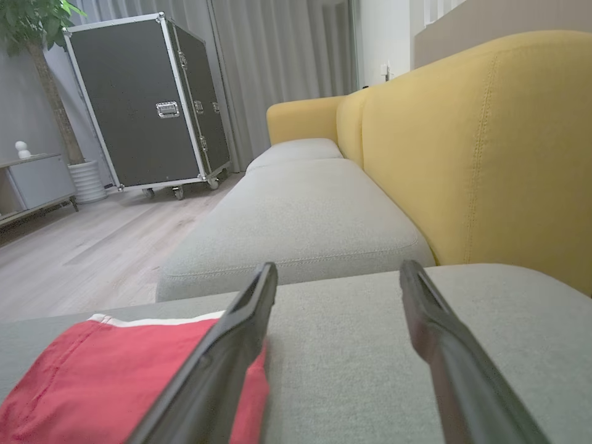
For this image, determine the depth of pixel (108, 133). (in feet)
~8.2 feet.
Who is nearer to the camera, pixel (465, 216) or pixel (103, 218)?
Pixel (465, 216).
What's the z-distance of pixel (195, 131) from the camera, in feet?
~8.2 feet.
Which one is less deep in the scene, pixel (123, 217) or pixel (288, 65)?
Pixel (123, 217).
